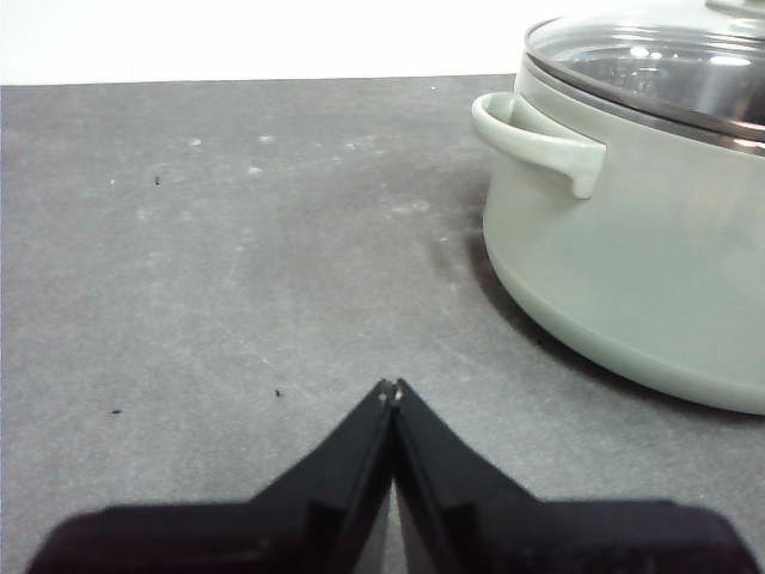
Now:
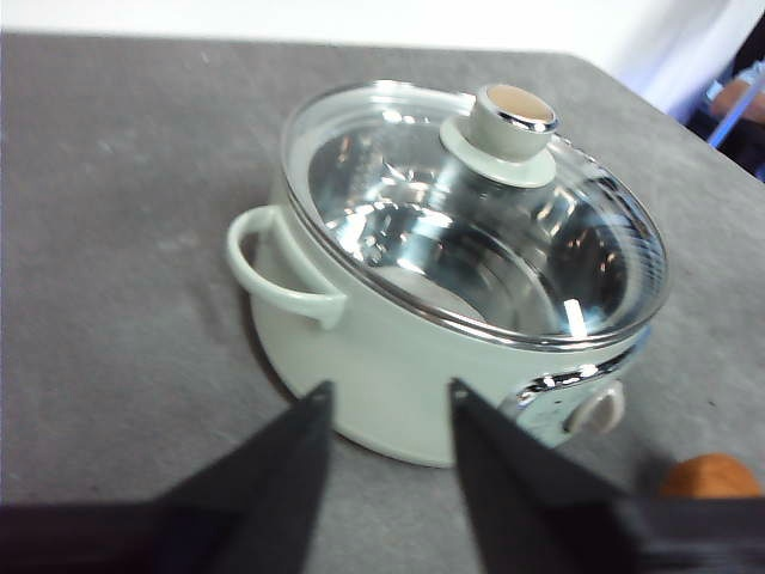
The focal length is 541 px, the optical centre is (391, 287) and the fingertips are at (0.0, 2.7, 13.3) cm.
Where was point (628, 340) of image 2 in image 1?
out of view
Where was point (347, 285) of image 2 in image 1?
[606, 131]
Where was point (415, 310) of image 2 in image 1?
[705, 135]
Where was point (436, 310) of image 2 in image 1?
[734, 126]
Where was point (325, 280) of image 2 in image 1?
[579, 135]
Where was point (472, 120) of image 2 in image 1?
out of view
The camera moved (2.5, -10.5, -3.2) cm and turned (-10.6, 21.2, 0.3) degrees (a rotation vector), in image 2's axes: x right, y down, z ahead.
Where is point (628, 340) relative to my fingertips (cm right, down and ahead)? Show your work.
Match in image 1: out of view, so can't triangulate
Estimated depth ≈ 27.7 cm
Right of the camera = (x − centre x) × depth ÷ focal length = (628 − 391) × 27.7 ÷ 541 = 12.1 cm
Down from the camera = (y − centre y) × depth ÷ focal length = (340 − 287) × 27.7 ÷ 541 = 2.7 cm
From the fingertips = (right, down, depth) − fingertips = (12.1, 2.7, 27.7) − (0.0, 2.7, 13.3) = (12.1, 0.0, 14.4) cm
Between the fingers? no
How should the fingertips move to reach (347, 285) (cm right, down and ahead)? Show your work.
Match in image 1: (606, 131)
Lens distortion: small
Without the rotation = (606, 131) rotated by (10.6, -21.2, -0.3) degrees = (401, 30)
Shift in y = 30 − 285 = -255 px
Pixels from centre = 30 − 287 = -257 px
Depth = (focal length × move down − pixels from centre × move ahead) ÷ shift = (541 × (-10.5) − (-257) × (-3.2)) ÷ (-255) = (-5680.5 − 822.4) ÷ (-255) = -6502.9 ÷ (-255) = 25.5 cm
Right of the camera = (x − centre x) × depth ÷ focal length = (347 − 391) × 25.5 ÷ 541 = -2.1 cm
Down from the camera = (y − centre y) × depth ÷ focal length = (285 − 287) × 25.5 ÷ 541 = -0.1 cm
From the fingertips = (right, down, depth) − fingertips = (-2.1, -0.1, 25.5) − (0.0, 2.7, 13.3) = (-2.1, -2.8, 12.2) cm
Between the fingers? no
